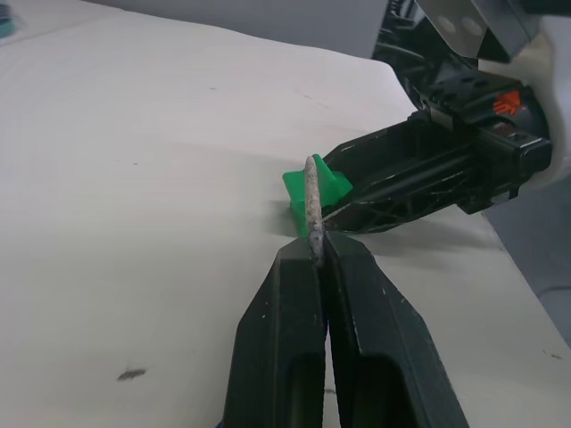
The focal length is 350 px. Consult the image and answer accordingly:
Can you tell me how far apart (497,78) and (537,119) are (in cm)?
2.4

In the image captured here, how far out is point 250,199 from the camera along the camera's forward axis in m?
0.189

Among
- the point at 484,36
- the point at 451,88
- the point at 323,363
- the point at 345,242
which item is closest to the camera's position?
the point at 323,363

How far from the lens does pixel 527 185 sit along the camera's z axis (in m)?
0.153

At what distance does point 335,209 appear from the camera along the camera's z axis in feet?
0.501

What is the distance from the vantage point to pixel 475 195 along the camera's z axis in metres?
0.158

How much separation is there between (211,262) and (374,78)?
39.3 cm

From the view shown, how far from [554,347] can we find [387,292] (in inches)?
4.90

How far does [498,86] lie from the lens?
147 mm

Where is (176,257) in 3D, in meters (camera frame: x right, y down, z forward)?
(-0.045, 0.018, 0.146)

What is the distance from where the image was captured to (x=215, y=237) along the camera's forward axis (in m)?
0.160

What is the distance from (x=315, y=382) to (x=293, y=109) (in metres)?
0.277

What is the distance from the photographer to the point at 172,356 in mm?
112

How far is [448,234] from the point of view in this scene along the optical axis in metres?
0.192

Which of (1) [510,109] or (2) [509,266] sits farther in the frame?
(2) [509,266]

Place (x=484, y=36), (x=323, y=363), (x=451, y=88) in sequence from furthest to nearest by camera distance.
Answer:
(x=451, y=88), (x=484, y=36), (x=323, y=363)

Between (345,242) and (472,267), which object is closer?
(345,242)

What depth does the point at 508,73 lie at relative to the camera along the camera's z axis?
149 millimetres

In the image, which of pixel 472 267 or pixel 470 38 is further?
pixel 472 267

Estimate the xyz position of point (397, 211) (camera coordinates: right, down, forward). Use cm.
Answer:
(4.8, -0.1, 15.0)

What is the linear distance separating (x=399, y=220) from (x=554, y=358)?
8.1cm

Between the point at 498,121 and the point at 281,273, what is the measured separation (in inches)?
4.85

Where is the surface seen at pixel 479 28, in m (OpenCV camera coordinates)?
(0.070, -0.067, 0.125)
